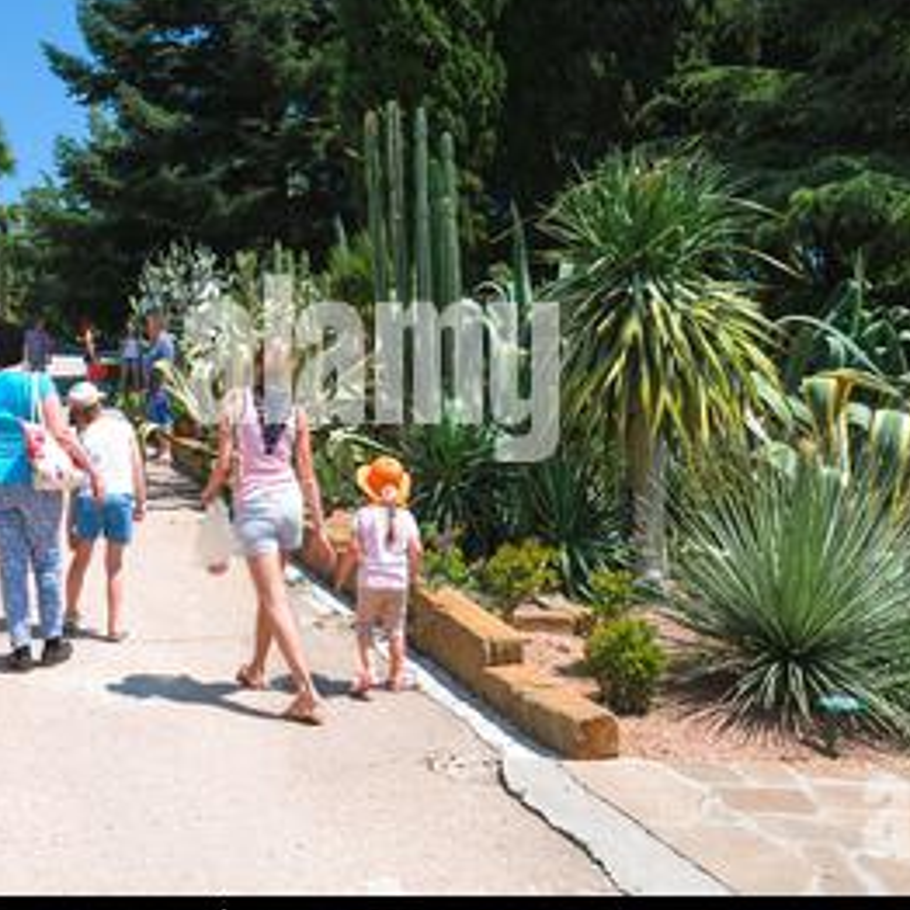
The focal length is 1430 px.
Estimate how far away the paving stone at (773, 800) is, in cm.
518.4
